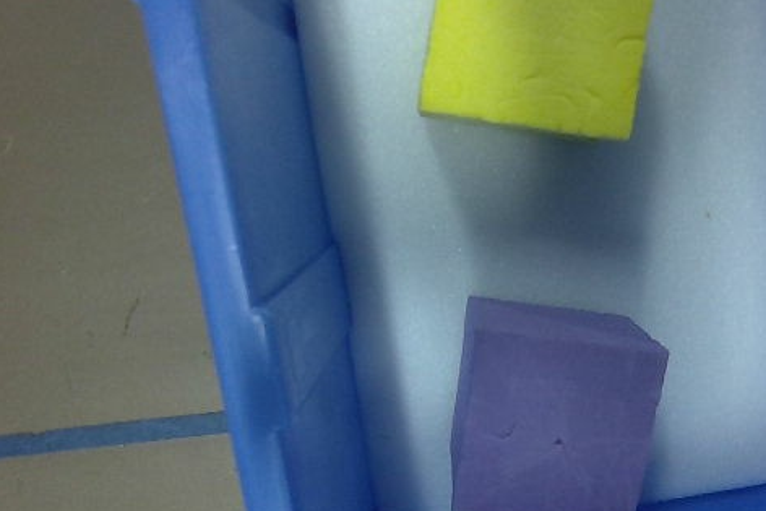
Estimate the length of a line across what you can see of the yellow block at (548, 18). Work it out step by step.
Physical size: about 6.0 cm
Endpoints: (437, 0), (647, 34)
Size in the image = sqrt((647 - 437)^2 + (34 - 0)^2) = 213 px
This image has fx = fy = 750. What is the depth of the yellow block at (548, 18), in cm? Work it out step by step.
Depth = focal length * physical size / size in the image = 750 * 6.0 / 213 = 21.1 cm
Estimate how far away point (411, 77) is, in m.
0.27
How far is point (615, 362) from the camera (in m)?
0.22
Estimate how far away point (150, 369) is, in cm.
32.0
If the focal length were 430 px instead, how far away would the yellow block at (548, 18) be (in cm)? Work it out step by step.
Depth = focal length * physical size / size in the image = 430 * 6.0 / 213 = 12.1 cm
